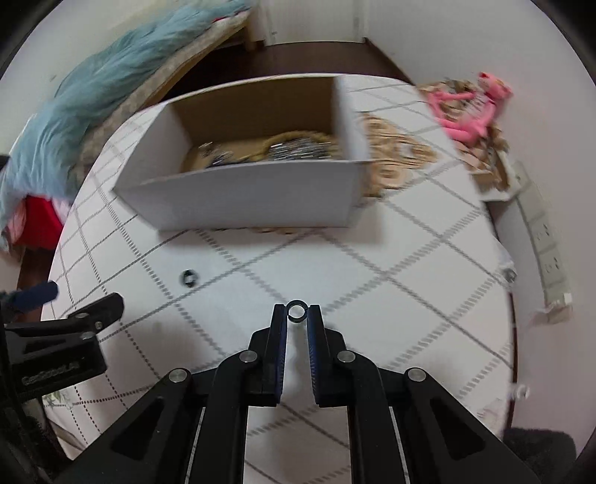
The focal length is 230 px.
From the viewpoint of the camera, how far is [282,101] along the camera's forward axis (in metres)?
0.186

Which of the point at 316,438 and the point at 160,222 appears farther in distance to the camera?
the point at 160,222

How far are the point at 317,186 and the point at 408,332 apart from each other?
0.380ft

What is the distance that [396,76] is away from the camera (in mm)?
1089

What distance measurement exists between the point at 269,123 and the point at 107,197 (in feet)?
0.788

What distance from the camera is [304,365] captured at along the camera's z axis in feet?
0.459

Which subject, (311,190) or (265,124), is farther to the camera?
(265,124)

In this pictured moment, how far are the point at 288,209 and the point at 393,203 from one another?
0.093 m

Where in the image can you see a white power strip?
(548,253)

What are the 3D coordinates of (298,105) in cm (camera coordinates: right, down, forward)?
(0.3, -14.3, 19.0)

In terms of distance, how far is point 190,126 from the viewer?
0.681 feet

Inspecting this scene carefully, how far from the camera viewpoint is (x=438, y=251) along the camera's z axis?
161mm

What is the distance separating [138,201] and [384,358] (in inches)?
8.38

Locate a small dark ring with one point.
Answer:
(296,310)

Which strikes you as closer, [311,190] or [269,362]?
[269,362]

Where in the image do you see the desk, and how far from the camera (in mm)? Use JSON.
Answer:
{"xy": [391, 283], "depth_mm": 156}

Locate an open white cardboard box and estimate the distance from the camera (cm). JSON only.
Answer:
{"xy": [253, 194], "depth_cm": 14.1}

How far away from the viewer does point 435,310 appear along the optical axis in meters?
0.144

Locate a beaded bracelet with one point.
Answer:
[294, 140]

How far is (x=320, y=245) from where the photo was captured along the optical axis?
17.3cm

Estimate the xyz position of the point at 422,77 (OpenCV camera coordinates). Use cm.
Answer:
(66.6, -92.2, 80.2)

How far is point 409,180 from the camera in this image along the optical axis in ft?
0.626

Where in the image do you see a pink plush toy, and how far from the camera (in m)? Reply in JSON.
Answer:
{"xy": [469, 112], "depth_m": 0.443}
